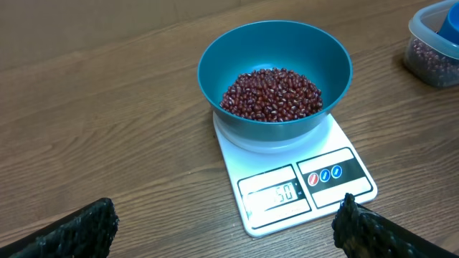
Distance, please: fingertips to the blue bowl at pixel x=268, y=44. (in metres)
0.280 m.
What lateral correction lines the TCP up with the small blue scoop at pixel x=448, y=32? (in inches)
Right: 11.9 in.
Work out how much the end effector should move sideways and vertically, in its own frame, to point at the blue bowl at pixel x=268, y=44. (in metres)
Right: 0.053 m / up: 0.037 m.
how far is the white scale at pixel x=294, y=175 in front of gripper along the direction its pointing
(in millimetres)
147 mm.
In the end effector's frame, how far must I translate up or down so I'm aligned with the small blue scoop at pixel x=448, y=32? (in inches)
Up: 2.0 in.
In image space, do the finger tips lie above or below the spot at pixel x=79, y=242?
Above.
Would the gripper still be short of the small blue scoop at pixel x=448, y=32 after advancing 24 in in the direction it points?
No.
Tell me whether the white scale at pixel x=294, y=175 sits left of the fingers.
No.
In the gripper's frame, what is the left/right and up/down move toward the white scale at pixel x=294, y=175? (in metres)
Right: 0.074 m / down: 0.094 m.
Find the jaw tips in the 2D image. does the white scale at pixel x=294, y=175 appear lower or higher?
Higher.
